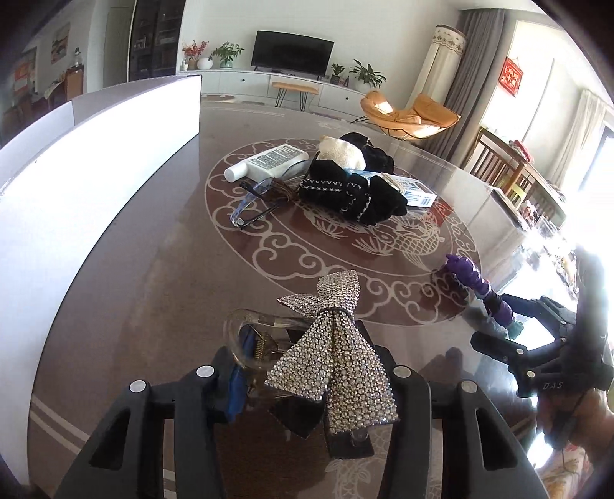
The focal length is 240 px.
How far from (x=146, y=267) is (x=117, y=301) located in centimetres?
3.5

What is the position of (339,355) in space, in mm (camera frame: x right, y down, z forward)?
(13, 31, 77)

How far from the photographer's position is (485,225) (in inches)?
13.47

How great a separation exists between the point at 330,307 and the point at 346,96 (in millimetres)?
2873

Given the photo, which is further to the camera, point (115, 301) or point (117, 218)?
point (117, 218)

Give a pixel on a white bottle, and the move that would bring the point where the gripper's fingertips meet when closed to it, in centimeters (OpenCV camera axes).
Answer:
(269, 161), offset (-3.5, -15.4, 11.9)

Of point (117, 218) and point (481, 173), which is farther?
point (481, 173)

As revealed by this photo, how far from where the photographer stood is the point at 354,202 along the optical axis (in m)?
0.21

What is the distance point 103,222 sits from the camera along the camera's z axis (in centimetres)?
15.4

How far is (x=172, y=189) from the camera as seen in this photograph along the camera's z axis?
21.2 cm

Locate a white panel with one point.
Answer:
(96,154)

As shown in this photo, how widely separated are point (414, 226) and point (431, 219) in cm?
4.9

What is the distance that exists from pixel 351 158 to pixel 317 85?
261.4cm

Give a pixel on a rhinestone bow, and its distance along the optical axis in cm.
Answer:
(334, 346), 8.1 cm

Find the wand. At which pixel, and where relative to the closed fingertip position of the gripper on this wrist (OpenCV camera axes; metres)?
(472, 276), offset (0.160, -0.026, 0.048)

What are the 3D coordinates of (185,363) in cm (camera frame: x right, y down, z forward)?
(-6.8, 5.7, 11.9)

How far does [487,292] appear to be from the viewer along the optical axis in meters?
0.18

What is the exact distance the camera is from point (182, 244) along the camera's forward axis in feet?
0.56

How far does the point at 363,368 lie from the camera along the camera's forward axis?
0.07 m

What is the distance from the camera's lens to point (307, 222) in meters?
0.22
